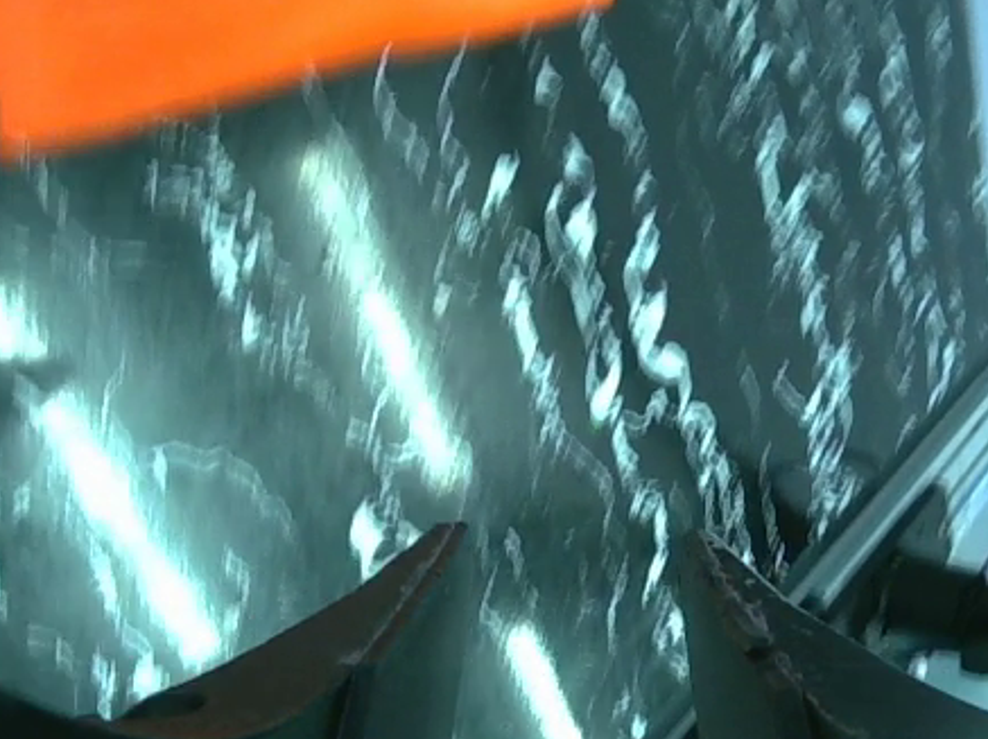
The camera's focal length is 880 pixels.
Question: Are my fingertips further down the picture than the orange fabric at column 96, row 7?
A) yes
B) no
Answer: A

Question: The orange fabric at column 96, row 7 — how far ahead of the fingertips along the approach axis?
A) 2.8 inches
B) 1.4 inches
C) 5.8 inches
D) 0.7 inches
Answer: C

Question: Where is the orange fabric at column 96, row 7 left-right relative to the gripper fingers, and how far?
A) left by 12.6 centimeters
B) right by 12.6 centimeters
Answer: A

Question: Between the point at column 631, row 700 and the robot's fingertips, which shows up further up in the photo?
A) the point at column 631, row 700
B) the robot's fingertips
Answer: B

